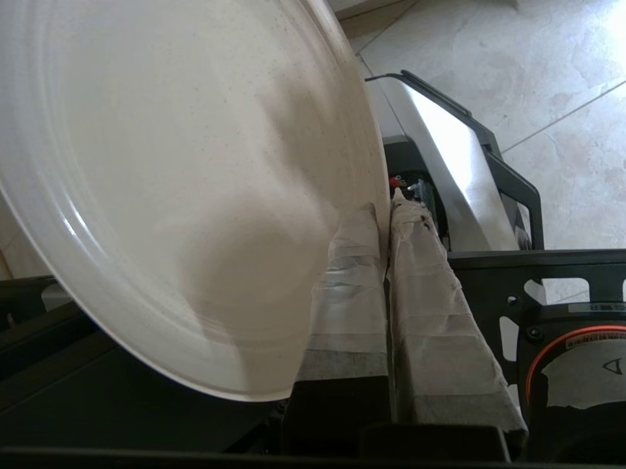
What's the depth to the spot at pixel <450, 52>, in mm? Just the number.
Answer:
763
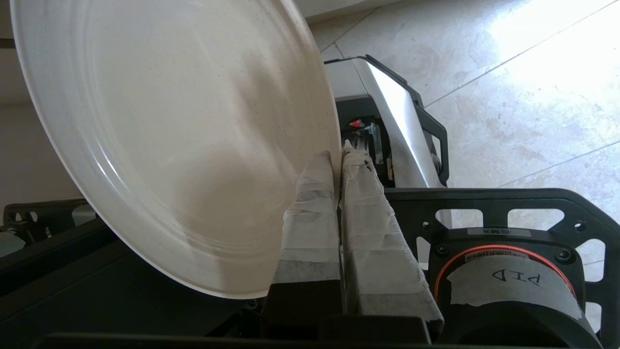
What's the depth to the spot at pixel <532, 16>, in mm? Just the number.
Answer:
826
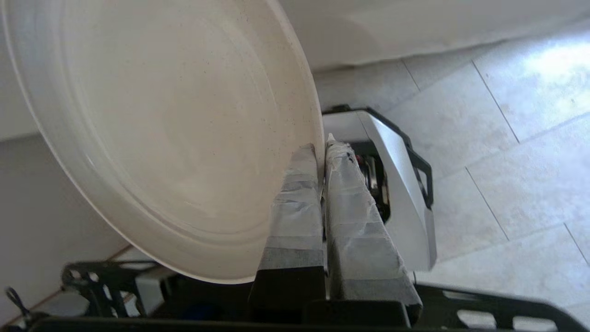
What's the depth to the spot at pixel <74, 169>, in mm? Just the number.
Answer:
202
